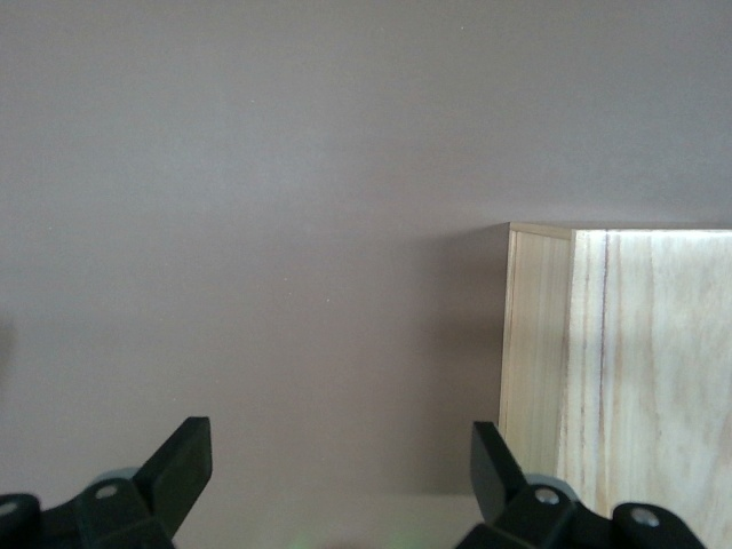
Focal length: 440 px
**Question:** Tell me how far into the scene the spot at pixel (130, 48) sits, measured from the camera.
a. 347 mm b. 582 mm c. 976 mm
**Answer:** b

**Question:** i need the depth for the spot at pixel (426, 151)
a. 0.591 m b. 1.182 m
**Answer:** a

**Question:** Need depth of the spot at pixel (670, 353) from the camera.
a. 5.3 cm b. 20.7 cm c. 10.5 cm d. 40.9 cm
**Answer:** d

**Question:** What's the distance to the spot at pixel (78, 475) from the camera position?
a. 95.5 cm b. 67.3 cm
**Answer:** b

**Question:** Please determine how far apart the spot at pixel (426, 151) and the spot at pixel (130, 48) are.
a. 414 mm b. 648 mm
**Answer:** a

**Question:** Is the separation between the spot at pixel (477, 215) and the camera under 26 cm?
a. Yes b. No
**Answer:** b

